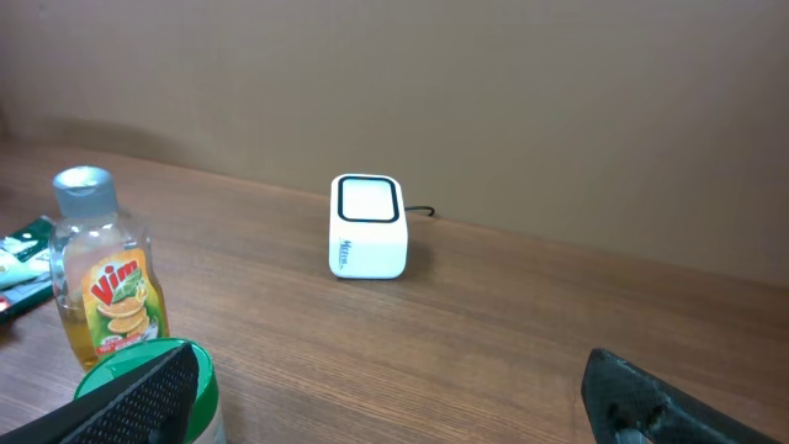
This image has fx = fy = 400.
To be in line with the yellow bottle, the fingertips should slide 19.3 centimetres to the left.
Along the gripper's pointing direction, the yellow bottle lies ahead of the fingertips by 15.3 centimetres.
